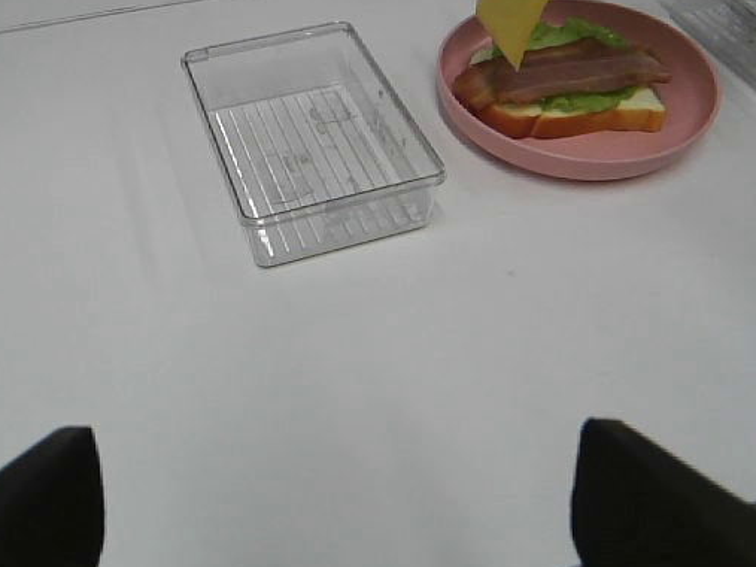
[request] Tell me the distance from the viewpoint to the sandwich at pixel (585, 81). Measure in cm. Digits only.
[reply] 54.4
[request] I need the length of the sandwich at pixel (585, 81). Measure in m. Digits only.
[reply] 0.163
